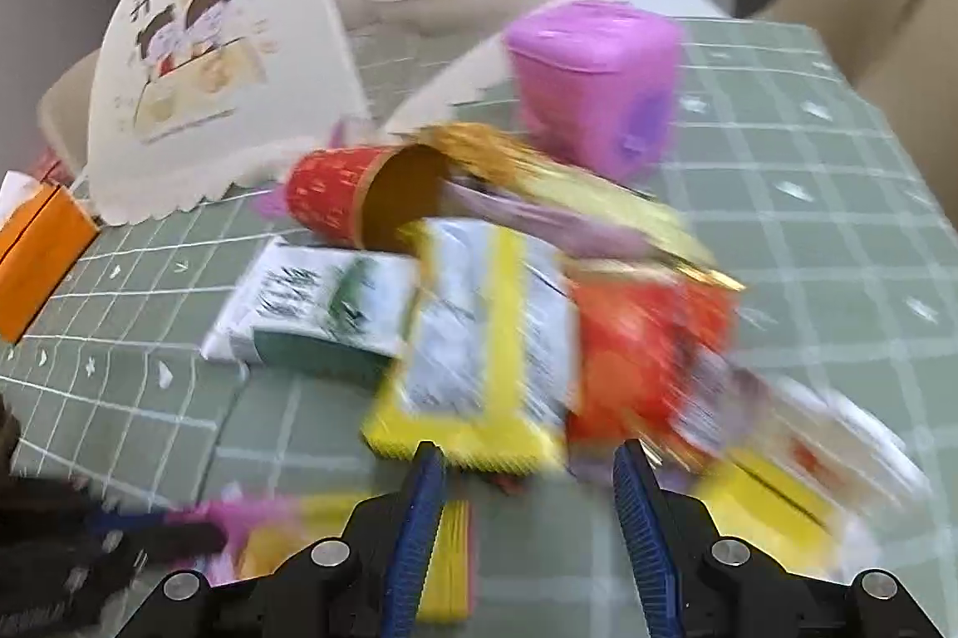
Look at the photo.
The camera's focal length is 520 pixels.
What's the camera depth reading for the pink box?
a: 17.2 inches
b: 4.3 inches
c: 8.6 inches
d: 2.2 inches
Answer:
c
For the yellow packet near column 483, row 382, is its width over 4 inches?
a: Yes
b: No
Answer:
b
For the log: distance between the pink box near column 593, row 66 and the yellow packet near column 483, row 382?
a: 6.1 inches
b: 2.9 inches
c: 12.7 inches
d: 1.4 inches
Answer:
a
